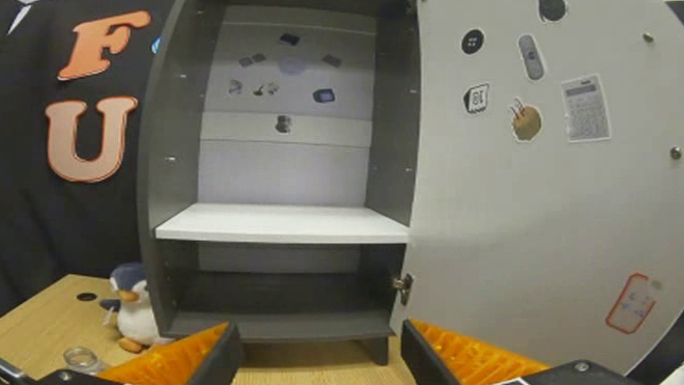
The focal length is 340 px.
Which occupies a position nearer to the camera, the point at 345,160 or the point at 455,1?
the point at 455,1

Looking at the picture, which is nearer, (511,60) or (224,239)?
(511,60)

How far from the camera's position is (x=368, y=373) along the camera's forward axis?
0.533 m

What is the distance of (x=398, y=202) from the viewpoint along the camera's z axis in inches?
25.59

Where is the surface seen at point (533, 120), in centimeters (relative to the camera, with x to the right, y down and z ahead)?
(18.2, -8.1, 28.2)

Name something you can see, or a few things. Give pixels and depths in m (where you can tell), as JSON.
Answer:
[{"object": "grey cabinet", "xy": [283, 131], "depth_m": 0.817}, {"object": "white door", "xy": [562, 236]}]

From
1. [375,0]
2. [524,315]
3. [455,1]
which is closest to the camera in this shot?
[524,315]

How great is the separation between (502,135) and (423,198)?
7.70 inches

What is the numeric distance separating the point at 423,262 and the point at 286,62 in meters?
0.632

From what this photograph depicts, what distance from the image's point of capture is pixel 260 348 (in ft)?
1.950

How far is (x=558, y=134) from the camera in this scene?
0.820 ft

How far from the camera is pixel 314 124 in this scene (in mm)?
830

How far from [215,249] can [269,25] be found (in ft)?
2.234

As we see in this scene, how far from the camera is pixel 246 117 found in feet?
2.613

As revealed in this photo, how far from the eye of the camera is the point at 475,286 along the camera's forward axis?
0.360m

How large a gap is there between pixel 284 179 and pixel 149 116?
0.425 m

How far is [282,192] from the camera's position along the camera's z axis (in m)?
0.837

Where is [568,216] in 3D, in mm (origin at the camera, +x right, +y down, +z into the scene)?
(189, 16, 238)
